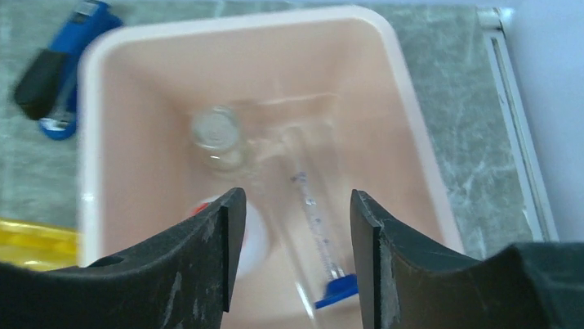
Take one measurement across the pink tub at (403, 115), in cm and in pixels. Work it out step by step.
Actual size ≈ 21.9 cm
Edge pixels: (79, 183), (441, 177)
Apparent size = √((441 - 79)² + (183 - 177)²) = 362 px
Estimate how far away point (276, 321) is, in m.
0.315
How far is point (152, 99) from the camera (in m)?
0.283
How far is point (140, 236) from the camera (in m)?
0.235
